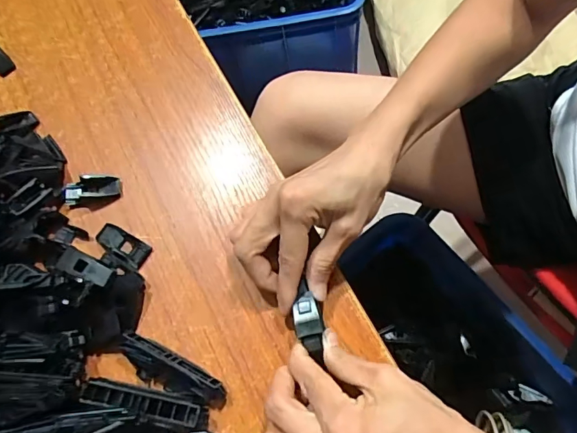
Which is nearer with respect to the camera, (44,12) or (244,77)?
(44,12)

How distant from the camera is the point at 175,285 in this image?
0.34 metres

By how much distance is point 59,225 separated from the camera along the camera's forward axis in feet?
1.17

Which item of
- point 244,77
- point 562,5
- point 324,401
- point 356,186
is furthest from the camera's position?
point 244,77

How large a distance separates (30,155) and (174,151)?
10.7cm

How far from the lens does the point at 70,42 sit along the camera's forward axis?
0.41m

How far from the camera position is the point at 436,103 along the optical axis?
1.047ft

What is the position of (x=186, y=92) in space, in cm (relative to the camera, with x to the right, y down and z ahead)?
(-8.6, -10.6, 38.6)

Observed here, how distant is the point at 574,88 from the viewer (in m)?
0.40

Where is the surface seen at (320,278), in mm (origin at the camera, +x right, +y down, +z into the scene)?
(22, 40, 301)

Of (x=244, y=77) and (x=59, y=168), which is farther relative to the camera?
(x=244, y=77)

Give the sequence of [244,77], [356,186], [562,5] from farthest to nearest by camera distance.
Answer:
1. [244,77]
2. [562,5]
3. [356,186]

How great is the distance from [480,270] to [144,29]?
74.9 centimetres

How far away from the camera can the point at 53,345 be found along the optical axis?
297 mm

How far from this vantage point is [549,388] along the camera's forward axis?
0.64m

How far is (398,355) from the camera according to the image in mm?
667

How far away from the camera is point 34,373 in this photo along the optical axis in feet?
0.96

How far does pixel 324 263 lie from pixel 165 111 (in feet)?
0.63

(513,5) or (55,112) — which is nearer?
(513,5)

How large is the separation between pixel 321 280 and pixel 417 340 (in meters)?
0.44

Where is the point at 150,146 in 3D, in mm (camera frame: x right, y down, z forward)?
(-111, -58, 374)

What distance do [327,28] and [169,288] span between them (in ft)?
2.02

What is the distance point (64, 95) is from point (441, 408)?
0.38 meters
